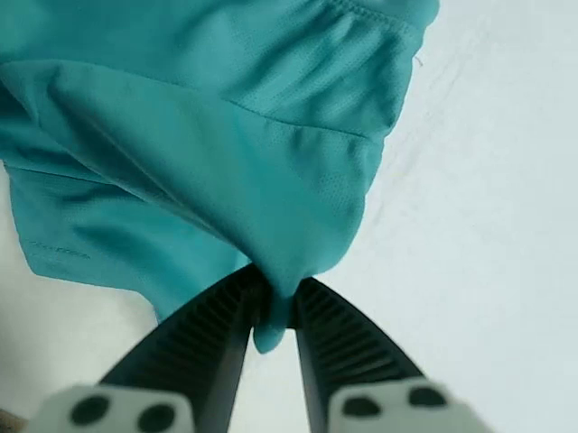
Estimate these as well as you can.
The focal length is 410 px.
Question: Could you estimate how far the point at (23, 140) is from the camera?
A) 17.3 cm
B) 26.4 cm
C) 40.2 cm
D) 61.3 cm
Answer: A) 17.3 cm

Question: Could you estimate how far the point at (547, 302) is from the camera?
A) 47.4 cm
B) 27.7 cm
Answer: B) 27.7 cm

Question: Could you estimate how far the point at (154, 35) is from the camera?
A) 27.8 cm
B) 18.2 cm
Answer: B) 18.2 cm

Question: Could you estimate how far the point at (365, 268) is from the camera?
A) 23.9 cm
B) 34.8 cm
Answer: A) 23.9 cm

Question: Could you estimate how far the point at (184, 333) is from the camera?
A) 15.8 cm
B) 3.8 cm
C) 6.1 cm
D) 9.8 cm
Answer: D) 9.8 cm

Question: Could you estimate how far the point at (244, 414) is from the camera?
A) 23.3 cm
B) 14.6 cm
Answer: A) 23.3 cm

